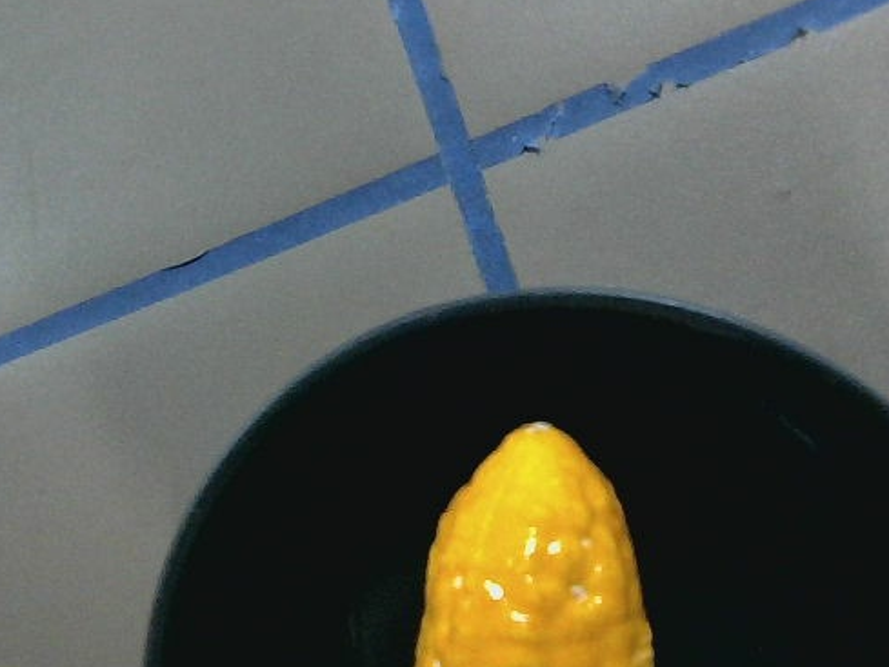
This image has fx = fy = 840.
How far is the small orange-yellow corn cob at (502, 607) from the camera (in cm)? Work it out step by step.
Physical size ≈ 4.4 cm
Edge pixels: (426, 607), (642, 607)
Size in the image = 642 - 426 = 216 px
Depth = focal length * physical size / size in the image = 840 * 4.4 / 216 = 17.1 cm
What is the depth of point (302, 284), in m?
0.265
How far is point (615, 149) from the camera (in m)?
0.239
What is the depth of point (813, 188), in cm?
22.5
